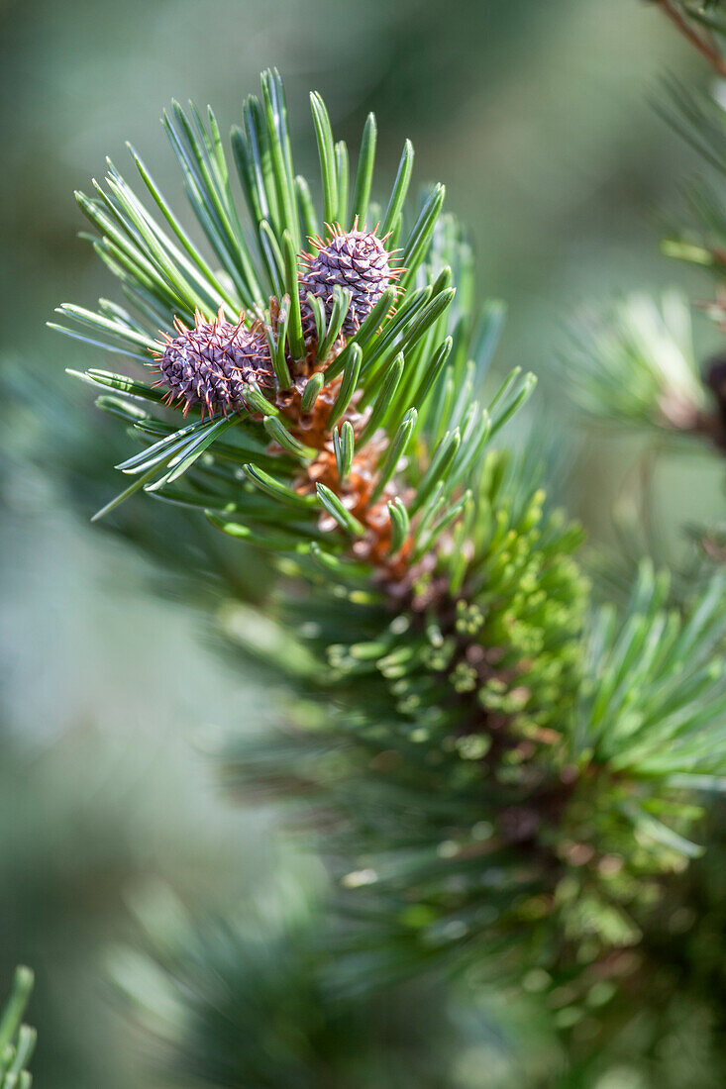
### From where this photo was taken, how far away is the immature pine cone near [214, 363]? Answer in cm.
20.3

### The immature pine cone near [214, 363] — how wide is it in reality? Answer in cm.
1.8

